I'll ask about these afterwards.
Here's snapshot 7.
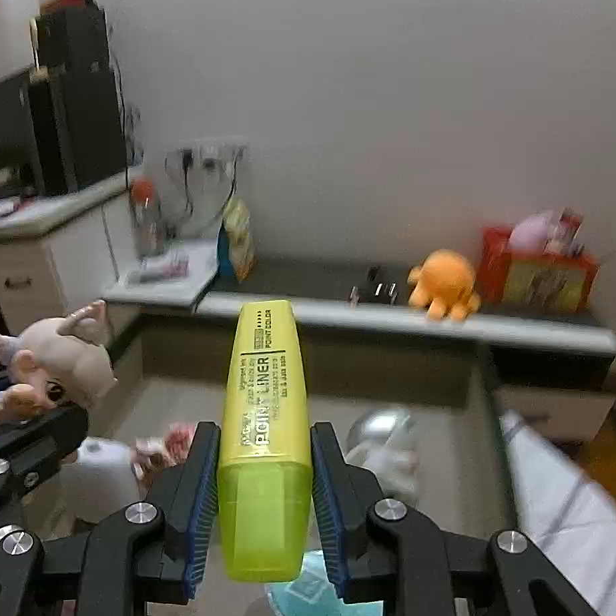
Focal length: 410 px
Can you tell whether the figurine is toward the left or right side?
Right.
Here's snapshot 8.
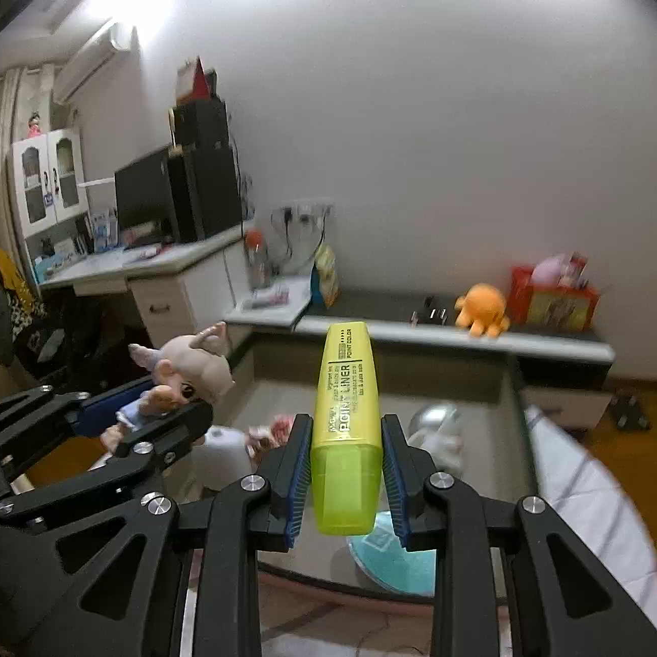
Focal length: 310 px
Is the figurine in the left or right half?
Right.
